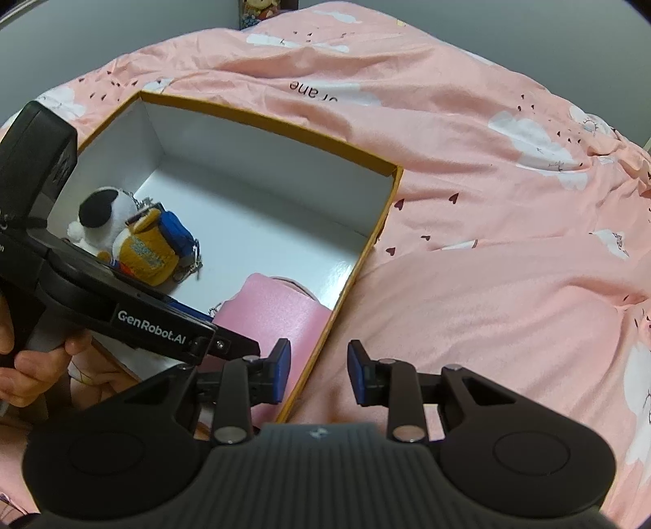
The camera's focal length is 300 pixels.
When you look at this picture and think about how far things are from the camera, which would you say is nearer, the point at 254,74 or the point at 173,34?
Out of the point at 254,74 and the point at 173,34, closest to the camera is the point at 254,74.

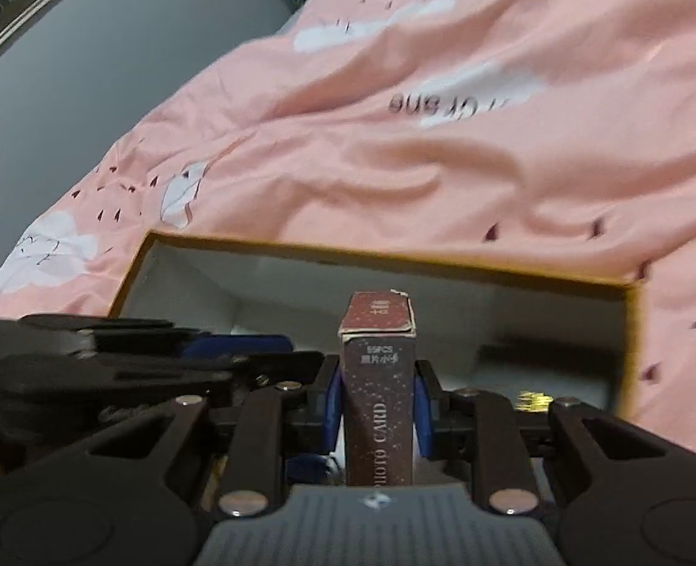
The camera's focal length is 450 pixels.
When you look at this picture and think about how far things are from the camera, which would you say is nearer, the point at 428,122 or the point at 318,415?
Out of the point at 428,122 and the point at 318,415, closest to the camera is the point at 318,415.

